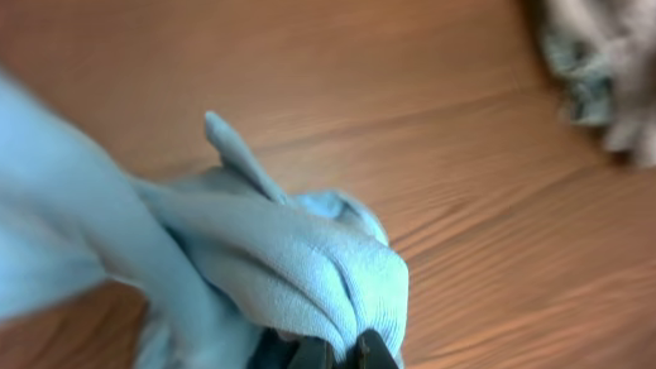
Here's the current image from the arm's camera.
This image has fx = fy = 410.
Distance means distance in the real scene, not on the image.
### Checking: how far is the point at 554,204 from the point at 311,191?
26.2 centimetres.

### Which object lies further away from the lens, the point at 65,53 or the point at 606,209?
The point at 606,209.

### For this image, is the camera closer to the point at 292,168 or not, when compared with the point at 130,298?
No.

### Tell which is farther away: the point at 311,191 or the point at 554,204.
The point at 554,204.

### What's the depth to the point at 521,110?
42.8 centimetres.

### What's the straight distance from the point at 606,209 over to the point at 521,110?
14.9 centimetres.

